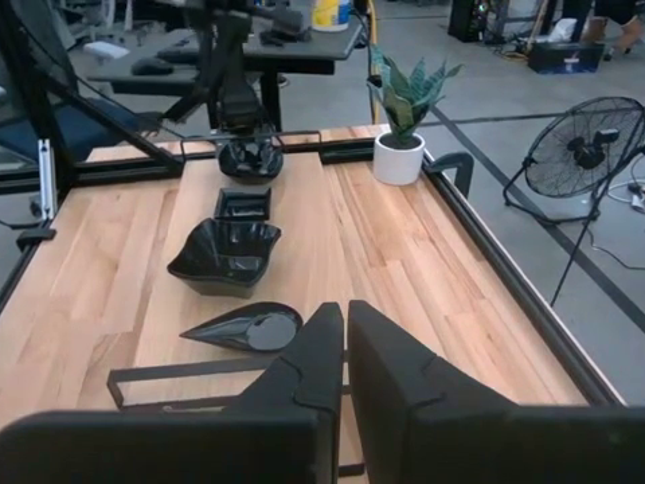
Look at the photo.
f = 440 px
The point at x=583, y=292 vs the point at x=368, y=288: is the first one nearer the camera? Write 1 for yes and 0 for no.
0
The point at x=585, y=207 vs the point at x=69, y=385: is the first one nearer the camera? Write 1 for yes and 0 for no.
0
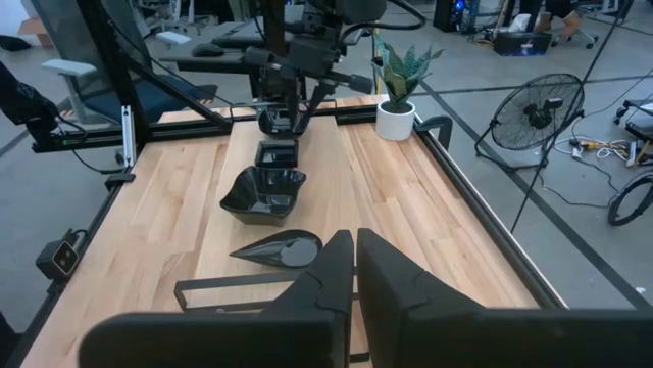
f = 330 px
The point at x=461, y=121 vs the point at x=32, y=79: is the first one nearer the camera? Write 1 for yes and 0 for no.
1
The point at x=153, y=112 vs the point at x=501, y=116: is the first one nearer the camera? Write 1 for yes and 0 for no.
1
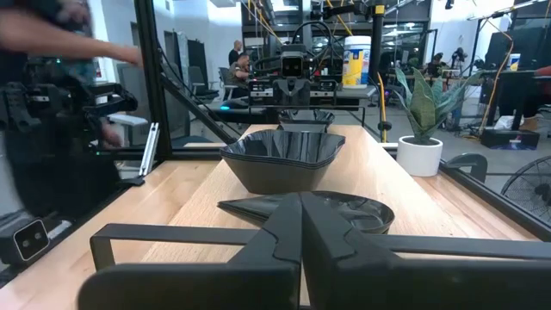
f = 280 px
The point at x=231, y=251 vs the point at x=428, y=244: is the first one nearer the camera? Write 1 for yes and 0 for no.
0
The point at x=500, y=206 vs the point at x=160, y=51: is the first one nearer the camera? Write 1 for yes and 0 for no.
1
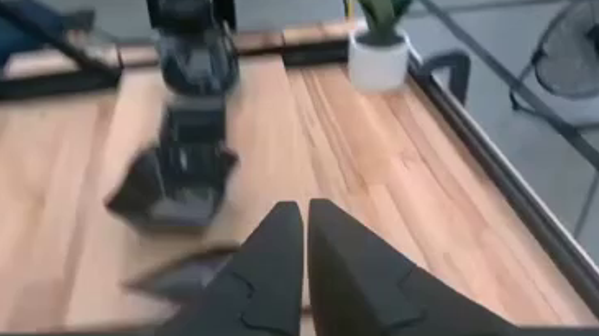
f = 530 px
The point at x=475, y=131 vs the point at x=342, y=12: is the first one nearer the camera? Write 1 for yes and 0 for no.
1
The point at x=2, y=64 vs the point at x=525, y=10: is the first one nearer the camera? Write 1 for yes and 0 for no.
1
